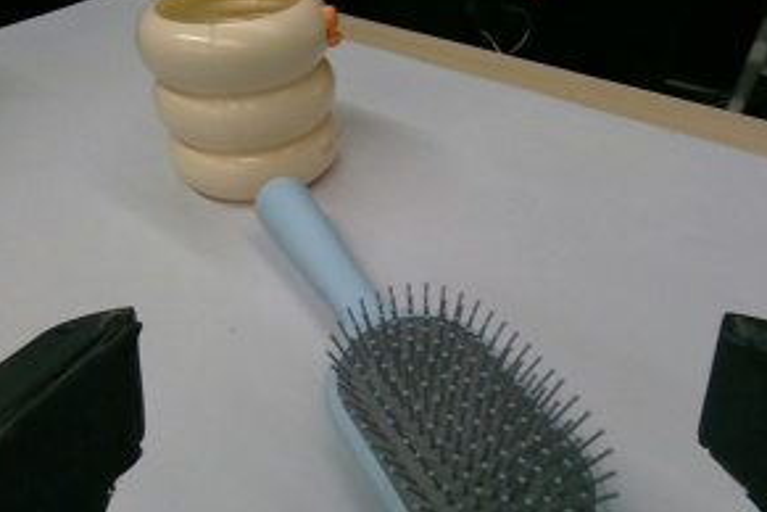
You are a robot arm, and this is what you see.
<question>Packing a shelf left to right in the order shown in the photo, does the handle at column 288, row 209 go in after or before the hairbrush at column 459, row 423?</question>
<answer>before</answer>
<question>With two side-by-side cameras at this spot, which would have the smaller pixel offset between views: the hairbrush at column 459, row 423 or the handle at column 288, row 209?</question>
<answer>the handle</answer>
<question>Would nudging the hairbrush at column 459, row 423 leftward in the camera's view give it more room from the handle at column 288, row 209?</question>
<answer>no</answer>
